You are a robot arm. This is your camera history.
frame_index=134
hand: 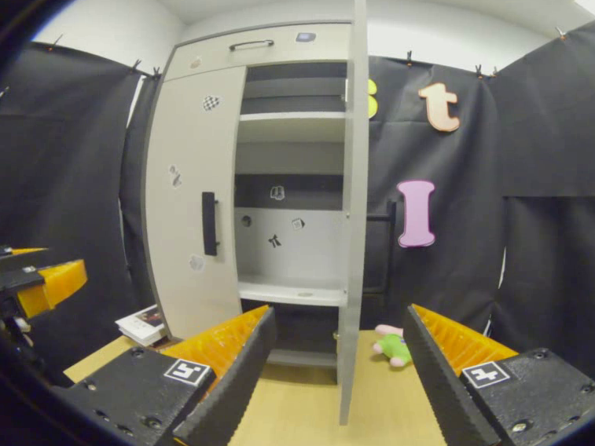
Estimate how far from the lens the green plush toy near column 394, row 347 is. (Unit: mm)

710

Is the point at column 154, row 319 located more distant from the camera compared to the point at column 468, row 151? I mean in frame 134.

No

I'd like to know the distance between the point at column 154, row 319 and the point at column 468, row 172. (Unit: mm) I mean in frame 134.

1484

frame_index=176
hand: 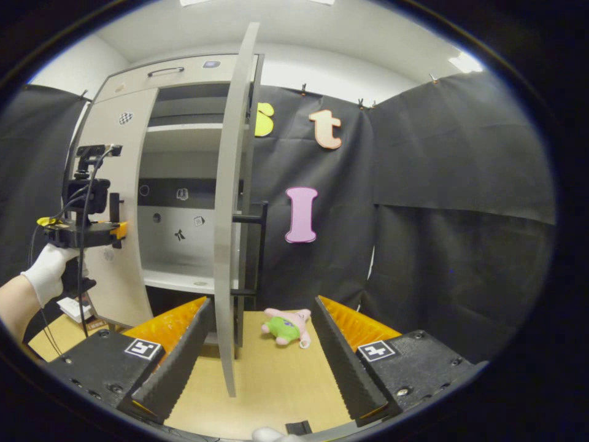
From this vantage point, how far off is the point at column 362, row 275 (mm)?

1151

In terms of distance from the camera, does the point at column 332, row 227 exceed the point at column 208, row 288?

Yes

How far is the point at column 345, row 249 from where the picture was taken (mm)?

1122

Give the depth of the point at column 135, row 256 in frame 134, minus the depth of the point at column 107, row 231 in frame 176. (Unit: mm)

862

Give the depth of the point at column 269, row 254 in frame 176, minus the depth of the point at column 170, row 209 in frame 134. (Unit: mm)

489

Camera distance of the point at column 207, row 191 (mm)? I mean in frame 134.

529

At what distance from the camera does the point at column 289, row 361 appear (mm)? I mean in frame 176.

570

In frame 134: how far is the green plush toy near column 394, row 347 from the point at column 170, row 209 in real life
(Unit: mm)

823

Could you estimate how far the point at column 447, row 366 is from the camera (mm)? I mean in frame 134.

73

